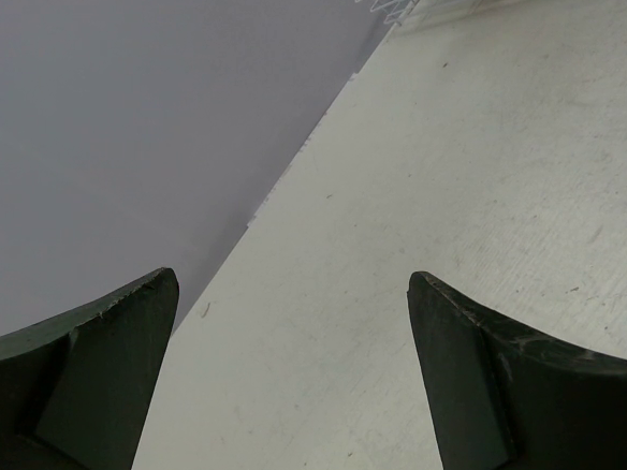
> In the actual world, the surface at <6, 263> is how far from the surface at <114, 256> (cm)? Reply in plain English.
The distance is about 14.1 centimetres.
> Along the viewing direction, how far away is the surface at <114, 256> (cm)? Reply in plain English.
I'd say 64.9 centimetres.
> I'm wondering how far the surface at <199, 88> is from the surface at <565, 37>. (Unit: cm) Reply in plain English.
They're about 48.1 centimetres apart.
